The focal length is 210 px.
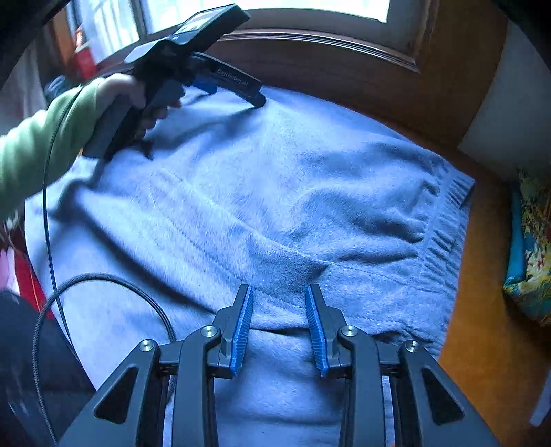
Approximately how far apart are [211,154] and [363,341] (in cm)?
16.9

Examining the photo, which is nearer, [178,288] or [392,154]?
[178,288]

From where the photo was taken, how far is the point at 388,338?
95 mm

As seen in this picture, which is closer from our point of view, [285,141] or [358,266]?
[358,266]

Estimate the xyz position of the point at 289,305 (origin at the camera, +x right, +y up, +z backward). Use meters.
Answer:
(0.007, -0.040, -0.112)

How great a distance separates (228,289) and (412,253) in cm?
12.2

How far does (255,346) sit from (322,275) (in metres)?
0.055

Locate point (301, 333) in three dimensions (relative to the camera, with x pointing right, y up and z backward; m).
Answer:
(0.014, -0.052, -0.102)

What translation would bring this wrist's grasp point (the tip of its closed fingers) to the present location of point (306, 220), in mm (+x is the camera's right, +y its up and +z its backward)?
(18, 45, -3)

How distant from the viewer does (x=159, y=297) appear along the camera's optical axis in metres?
0.112

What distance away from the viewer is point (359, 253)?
12.1cm

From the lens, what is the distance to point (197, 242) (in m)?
0.124

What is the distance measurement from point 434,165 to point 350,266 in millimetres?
156

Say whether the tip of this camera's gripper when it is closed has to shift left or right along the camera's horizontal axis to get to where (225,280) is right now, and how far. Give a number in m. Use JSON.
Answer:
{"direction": "left", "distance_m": 0.029}

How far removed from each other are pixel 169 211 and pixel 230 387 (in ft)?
0.382

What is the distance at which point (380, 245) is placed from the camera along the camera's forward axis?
12.3cm

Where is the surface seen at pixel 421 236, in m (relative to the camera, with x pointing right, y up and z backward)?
(0.106, -0.002, -0.128)

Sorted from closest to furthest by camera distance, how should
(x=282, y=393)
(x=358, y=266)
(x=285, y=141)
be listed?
(x=282, y=393)
(x=358, y=266)
(x=285, y=141)

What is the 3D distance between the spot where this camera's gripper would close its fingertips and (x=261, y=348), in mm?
41

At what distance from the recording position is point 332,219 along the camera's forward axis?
0.438 ft

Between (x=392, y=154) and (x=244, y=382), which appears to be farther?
(x=392, y=154)

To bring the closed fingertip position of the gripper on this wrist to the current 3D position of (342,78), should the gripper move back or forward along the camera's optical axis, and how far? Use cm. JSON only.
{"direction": "forward", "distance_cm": 8.4}

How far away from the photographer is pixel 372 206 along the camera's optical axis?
0.134 m

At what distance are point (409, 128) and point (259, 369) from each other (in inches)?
12.07

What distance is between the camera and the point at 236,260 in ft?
0.397

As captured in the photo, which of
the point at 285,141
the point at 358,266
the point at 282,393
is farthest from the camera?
the point at 285,141

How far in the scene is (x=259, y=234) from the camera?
0.127 metres
